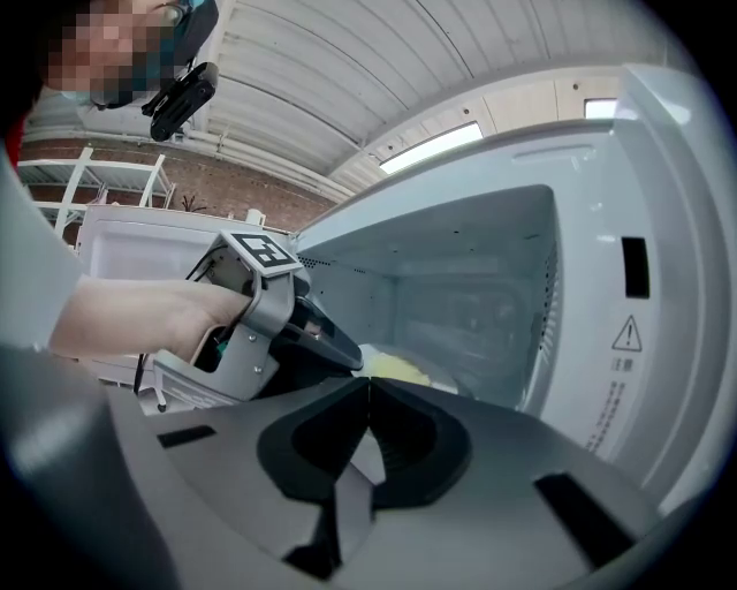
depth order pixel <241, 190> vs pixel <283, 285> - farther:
pixel <241, 190>
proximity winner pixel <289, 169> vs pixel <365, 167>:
pixel <289, 169>
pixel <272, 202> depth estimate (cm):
219
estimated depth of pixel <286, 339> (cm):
13
